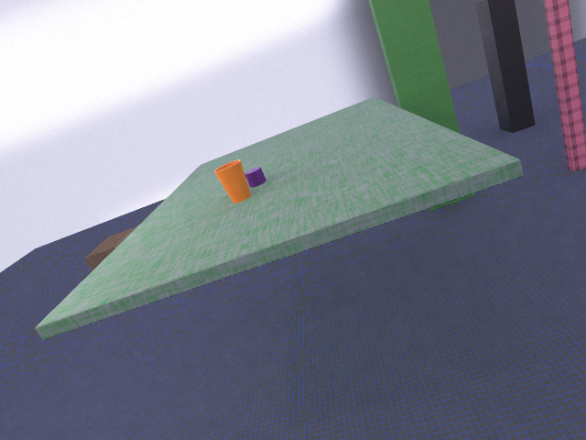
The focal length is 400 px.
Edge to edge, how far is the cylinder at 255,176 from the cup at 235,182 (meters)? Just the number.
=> 0.046
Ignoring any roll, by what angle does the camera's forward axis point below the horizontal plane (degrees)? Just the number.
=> 19
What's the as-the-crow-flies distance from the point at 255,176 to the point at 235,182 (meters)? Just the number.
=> 0.106
